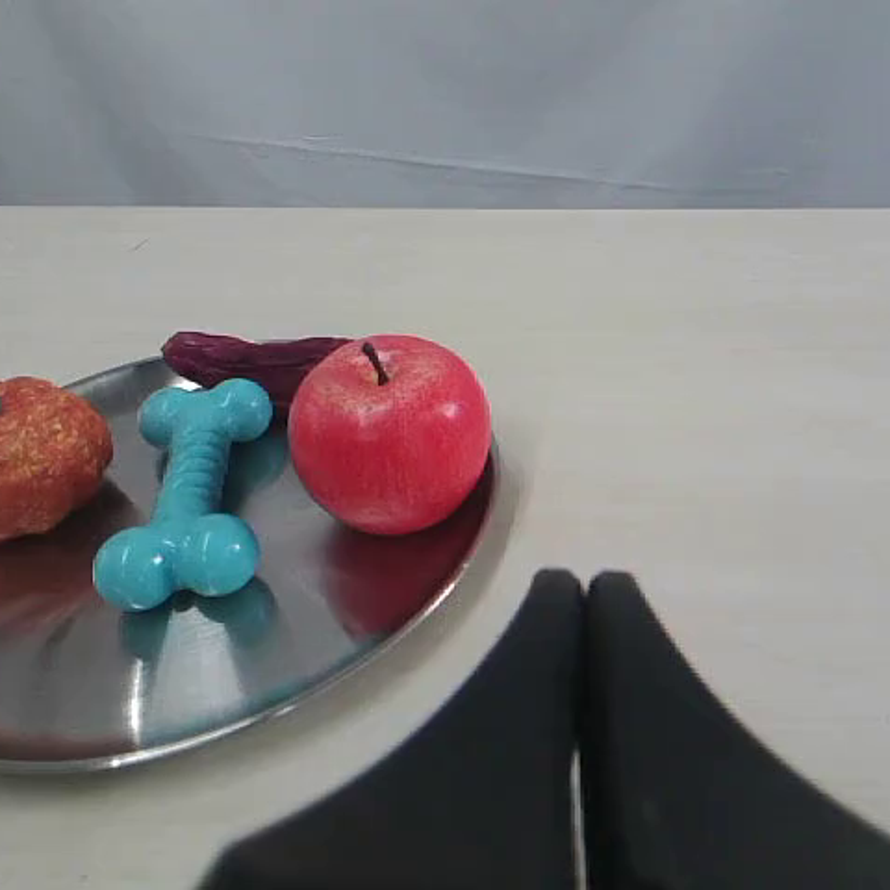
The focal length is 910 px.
Find the red apple. Give the pixel, then the depth in inches.
<390, 432>, 13.8 inches
At which pixel can you see the turquoise bone, and how far away, in inches?
<186, 499>, 14.9 inches
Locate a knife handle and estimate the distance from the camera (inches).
knife handle not visible
